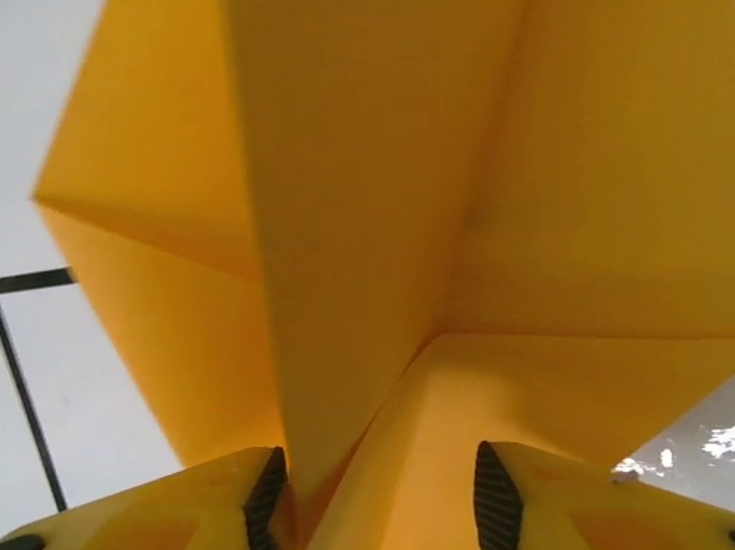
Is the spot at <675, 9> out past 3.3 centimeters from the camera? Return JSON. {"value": true}
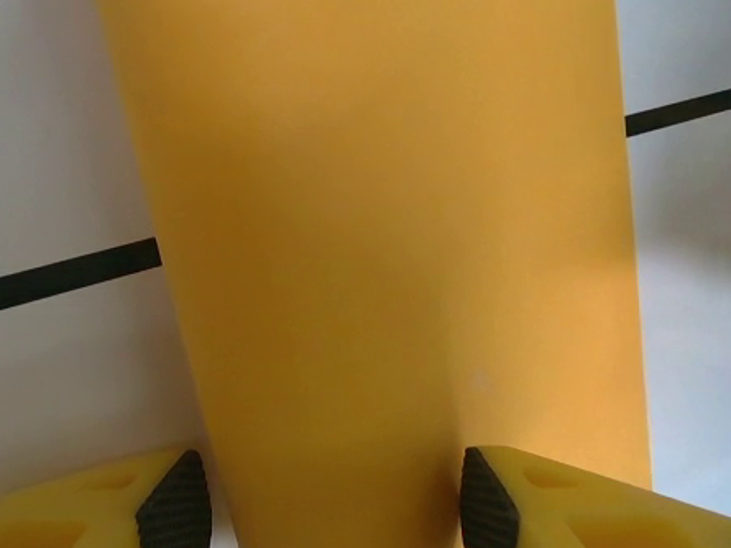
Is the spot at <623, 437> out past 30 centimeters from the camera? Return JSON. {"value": false}
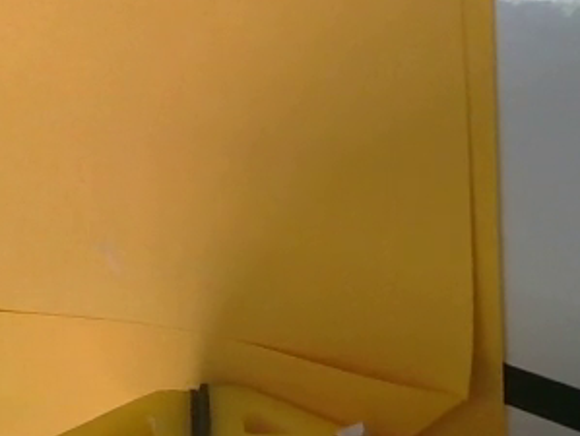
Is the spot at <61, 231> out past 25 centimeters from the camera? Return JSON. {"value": false}
